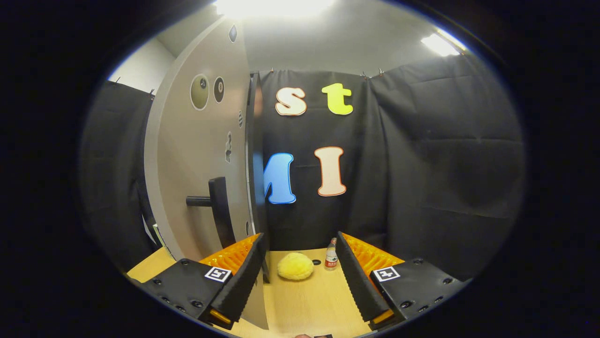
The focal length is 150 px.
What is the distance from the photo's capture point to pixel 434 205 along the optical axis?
2.018ft

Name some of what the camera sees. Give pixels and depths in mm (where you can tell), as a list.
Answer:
- door [197,165]
- yellow shoe [296,266]: 574 mm
- wooden table [300,305]
- bottle [331,254]

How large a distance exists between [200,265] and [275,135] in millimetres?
850

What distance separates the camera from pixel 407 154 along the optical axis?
2.522 feet

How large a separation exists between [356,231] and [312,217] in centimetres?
32.3

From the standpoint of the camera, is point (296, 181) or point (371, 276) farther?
point (296, 181)

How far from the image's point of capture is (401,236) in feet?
2.503

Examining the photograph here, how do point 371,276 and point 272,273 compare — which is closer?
point 371,276

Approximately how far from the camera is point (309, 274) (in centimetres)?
56.1

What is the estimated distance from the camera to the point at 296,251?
85.0cm

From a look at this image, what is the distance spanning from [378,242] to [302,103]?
117.1 cm

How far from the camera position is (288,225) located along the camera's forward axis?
87.8cm

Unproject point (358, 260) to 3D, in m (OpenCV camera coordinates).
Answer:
(0.039, 0.071, 0.091)

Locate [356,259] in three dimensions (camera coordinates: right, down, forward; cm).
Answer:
(3.7, 7.0, 9.1)

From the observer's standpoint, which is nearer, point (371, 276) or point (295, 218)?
point (371, 276)

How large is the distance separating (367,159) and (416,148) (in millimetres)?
329

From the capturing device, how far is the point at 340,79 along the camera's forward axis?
34.67 inches

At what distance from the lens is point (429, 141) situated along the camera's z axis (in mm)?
620
